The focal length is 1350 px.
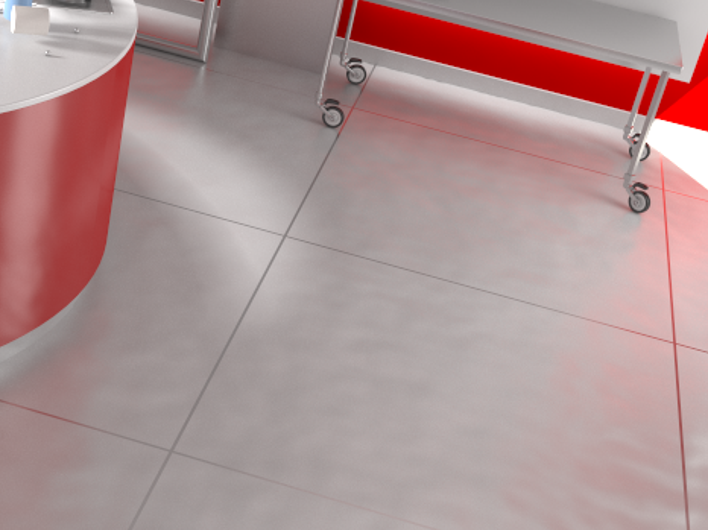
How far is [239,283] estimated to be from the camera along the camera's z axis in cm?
474

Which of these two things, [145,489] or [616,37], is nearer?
[145,489]

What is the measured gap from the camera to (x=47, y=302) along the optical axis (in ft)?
13.2

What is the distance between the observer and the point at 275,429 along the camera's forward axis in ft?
13.2

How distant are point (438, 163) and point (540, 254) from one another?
83 centimetres

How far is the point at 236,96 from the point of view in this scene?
6.28m

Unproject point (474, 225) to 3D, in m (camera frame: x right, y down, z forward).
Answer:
(0.49, -0.16, 5.58)

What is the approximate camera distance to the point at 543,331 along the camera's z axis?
490 centimetres

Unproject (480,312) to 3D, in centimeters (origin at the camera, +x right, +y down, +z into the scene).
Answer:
(46, 17, 493)

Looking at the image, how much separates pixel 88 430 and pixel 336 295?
1.28m

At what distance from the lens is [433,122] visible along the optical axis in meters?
6.52

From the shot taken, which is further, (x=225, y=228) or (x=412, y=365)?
(x=225, y=228)

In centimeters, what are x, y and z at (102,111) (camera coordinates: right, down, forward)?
(-74, -45, 396)

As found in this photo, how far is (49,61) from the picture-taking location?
12.5 feet

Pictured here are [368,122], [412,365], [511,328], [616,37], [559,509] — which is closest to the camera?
[559,509]

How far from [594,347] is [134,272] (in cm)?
166

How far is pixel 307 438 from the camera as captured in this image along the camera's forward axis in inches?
158

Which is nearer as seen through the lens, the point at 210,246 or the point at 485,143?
the point at 210,246

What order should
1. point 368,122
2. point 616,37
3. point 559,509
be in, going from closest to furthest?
point 559,509 → point 616,37 → point 368,122

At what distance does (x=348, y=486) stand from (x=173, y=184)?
1893 millimetres

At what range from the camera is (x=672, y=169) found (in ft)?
21.8

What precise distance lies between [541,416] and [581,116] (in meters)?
2.95

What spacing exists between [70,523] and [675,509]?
5.98 feet
